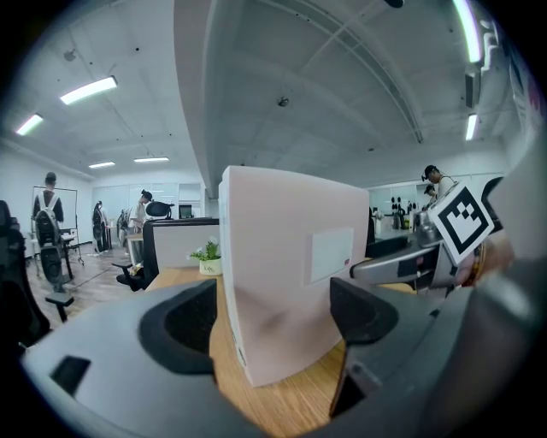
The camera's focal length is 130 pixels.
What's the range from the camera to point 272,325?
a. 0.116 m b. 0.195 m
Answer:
a. 0.116 m
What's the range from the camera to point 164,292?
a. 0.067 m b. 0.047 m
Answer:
b. 0.047 m
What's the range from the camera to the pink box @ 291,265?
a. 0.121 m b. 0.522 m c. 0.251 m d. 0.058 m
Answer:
a. 0.121 m
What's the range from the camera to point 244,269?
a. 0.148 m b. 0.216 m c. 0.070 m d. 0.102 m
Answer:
d. 0.102 m
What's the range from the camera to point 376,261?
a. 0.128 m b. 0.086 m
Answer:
a. 0.128 m
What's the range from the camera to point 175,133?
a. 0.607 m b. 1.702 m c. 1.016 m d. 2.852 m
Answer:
d. 2.852 m
